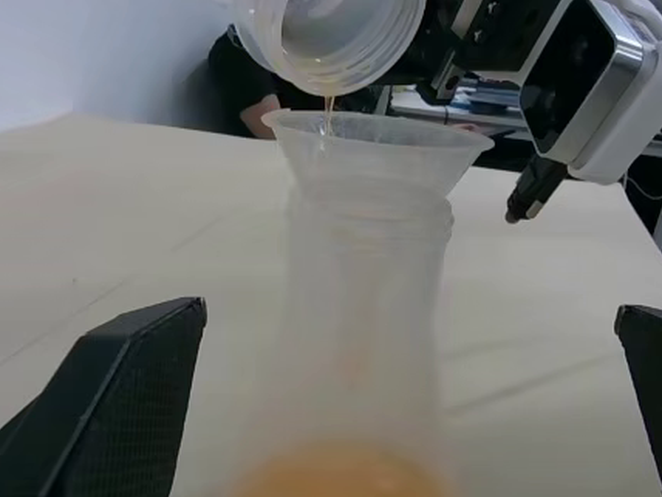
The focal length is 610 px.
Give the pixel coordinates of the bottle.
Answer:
[347,423]

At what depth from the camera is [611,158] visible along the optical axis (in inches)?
6.72

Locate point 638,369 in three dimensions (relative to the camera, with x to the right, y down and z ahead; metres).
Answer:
(0.049, 0.019, 0.092)

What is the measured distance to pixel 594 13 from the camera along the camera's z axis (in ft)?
0.56

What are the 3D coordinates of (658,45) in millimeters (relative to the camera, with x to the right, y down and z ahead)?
(88, -55, 160)

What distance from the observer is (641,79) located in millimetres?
160

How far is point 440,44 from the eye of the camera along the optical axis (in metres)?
0.20

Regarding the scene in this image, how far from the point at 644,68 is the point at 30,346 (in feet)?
1.04

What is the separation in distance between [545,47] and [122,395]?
17.3cm

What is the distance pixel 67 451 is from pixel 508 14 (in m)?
0.17

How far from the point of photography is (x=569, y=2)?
183 millimetres

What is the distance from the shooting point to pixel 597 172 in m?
0.17

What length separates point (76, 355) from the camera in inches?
2.91

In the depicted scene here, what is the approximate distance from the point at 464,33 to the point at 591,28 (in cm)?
3.8

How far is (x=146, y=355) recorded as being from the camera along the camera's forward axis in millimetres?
77
